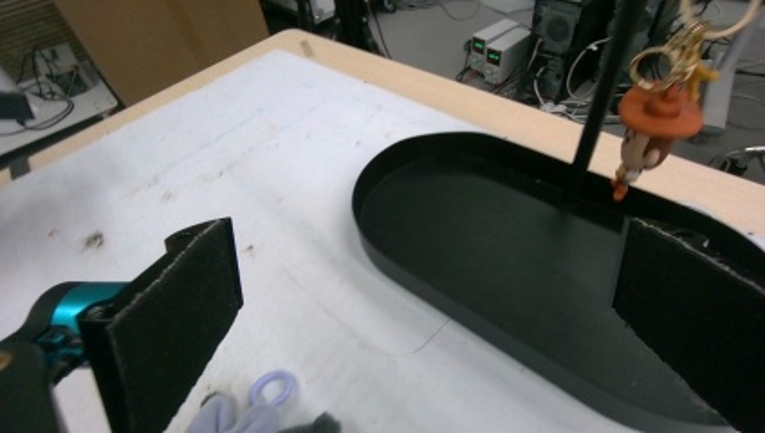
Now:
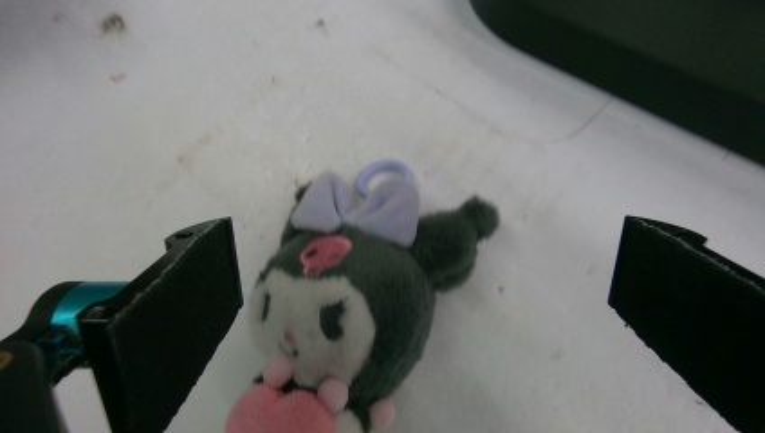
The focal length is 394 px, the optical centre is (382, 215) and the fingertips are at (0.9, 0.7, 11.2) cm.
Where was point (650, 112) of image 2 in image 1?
[474, 332]
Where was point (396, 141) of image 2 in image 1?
[289, 352]
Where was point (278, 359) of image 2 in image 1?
out of view
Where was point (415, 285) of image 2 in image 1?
out of view
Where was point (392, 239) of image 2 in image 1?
out of view
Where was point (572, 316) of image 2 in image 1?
out of view
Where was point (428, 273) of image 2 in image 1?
out of view
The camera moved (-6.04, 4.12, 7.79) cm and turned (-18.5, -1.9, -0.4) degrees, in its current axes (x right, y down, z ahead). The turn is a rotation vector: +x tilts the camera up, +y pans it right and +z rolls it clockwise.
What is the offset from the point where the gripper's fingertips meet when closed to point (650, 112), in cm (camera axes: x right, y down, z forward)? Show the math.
Match in image 1: (474, 332)
Lens distortion: small
With the camera's turn undone = (474, 332) rotated by (18.5, 1.9, 0.4) degrees = (484, 203)
Disparity in x = 484 - 650 = -166 px
Pixels from centre = 484 - 382 = 102 px
Depth = (focal length * move right - pixels from centre * move ahead) / disparity = (394 * (-6.04) - 102 * 7.79) / (-166) = (-2379.76 - 794.58) / (-166) = -3174.34 / (-166) = 19.1 cm
Right of the camera ≈ 13.1 cm
Down from the camera ≈ -5.1 cm
Offset = (right, down, depth) - fingertips = (13.1, -5.1, 19.1) - (0.9, 0.7, 11.2) = (12.2, -5.8, 7.9) cm
If I closed now, would that point be between the fingertips? no
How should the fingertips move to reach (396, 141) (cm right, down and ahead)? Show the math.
Match in image 1: (289, 352)
Lens distortion: small
With the camera's turn undone = (289, 352) rotated by (18.5, 1.9, 0.4) degrees = (307, 219)
Disparity in x = 307 - 396 = -89 px
Pixels from centre = 307 - 382 = -75 px
Depth = (focal length * move right - pixels from centre * move ahead) / disparity = (394 * (-6.04) - (-75) * 7.79) / (-89) = (-2379.76 - (-584.25)) / (-89) = -1795.51 / (-89) = 20.2 cm
Right of the camera = (x - centre x) * depth / focal length = (396 - 382) * 20.2 / 394 = 0.7 cm
Down from the camera = (y - centre y) * depth / focal length = (141 - 215) * 20.2 / 394 = -3.8 cm
Offset = (right, down, depth) - fingertips = (0.7, -3.8, 20.2) - (0.9, 0.7, 11.2) = (-0.2, -4.5, 9.0) cm
If I closed now, would that point be between the fingertips? no
